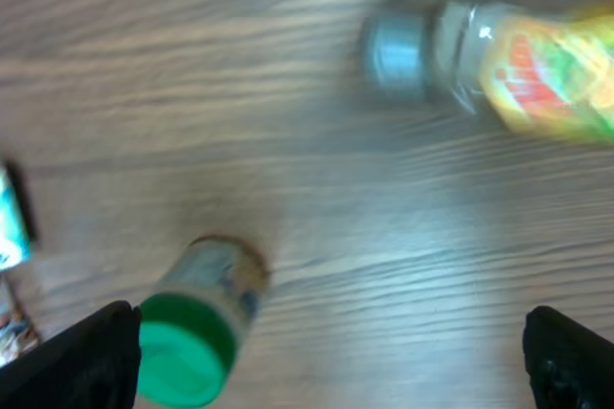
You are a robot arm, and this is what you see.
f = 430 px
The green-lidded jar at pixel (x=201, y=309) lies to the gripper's left.
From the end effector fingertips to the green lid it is 16.2 centimeters.
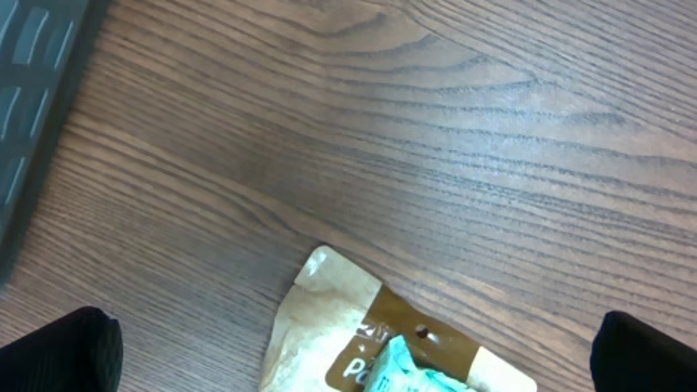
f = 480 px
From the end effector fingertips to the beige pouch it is 17.9 centimeters.
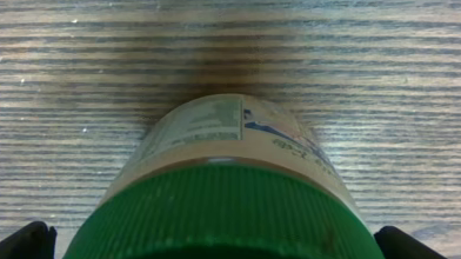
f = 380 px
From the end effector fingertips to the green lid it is 4.7 centimeters.
